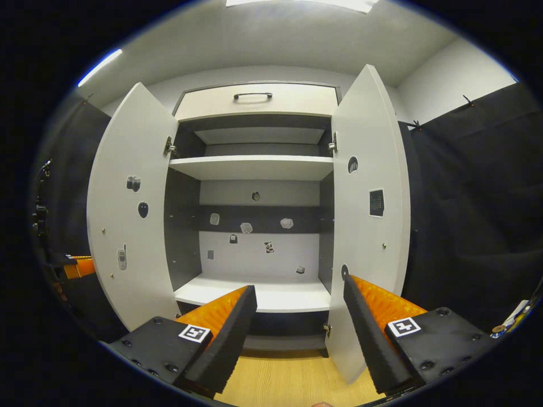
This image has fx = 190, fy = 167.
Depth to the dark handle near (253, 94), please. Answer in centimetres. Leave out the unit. 42.7
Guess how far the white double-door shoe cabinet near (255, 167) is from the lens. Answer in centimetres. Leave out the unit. 49.9
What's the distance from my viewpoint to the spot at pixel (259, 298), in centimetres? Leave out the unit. 47.5
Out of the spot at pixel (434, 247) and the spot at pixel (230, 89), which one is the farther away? spot at pixel (434, 247)
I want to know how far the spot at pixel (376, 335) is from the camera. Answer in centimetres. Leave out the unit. 5.4
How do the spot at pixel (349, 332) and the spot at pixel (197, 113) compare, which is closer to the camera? spot at pixel (349, 332)
